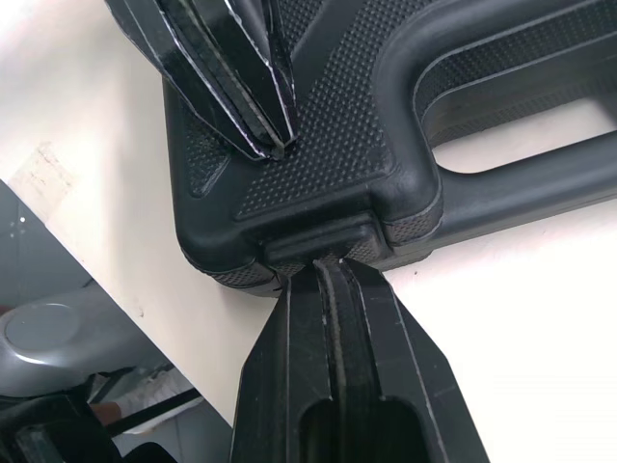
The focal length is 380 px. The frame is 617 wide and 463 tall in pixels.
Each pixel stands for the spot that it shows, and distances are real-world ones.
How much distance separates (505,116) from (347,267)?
7.7 cm

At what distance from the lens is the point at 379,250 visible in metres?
0.096

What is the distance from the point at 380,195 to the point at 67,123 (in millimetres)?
204

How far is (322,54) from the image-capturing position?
93 millimetres

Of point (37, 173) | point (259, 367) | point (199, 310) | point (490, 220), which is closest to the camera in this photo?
point (259, 367)

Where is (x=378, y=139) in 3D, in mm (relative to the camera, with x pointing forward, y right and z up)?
(84, 16, 20)

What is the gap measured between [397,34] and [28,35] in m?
0.276

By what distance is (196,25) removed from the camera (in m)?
0.076

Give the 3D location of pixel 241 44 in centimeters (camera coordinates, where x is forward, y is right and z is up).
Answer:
(7.6, -1.3, 3.7)

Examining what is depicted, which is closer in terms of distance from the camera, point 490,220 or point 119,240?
point 490,220

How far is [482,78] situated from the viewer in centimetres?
9.8

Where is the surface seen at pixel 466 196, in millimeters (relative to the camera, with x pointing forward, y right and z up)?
(93, 39, 8)

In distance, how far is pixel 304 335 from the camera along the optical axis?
64mm

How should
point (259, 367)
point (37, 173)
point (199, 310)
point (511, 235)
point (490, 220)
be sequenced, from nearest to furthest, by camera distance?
1. point (259, 367)
2. point (490, 220)
3. point (511, 235)
4. point (199, 310)
5. point (37, 173)

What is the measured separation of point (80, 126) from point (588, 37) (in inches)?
8.85

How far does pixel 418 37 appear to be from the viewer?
8.7cm

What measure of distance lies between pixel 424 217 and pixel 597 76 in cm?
7.4

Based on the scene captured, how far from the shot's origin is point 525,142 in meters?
0.122

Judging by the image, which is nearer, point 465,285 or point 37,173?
point 465,285

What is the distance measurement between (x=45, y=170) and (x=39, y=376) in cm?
14.3

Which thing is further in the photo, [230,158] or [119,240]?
[119,240]

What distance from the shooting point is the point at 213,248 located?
3.66 inches

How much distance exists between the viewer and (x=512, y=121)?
4.88 inches
